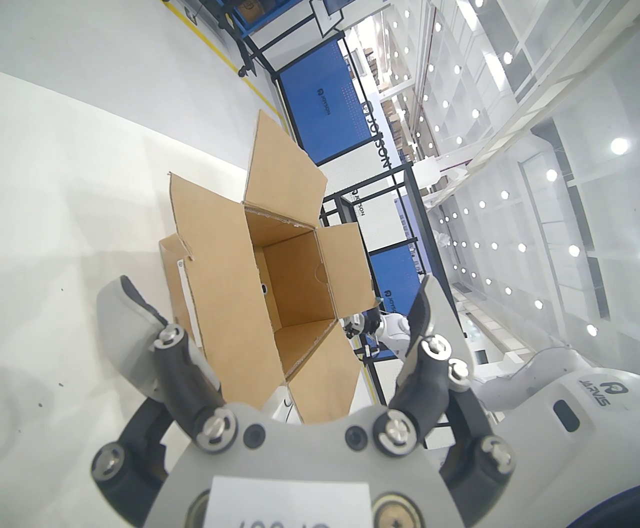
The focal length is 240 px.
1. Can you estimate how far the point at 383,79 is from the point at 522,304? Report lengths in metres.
5.86
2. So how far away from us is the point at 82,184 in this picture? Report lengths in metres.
0.28
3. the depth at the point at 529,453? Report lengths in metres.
0.32
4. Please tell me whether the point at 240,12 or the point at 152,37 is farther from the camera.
point at 240,12
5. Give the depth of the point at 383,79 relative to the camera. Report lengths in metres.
5.25
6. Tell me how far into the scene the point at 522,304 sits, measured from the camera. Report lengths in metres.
4.94
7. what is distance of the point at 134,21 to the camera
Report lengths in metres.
1.24
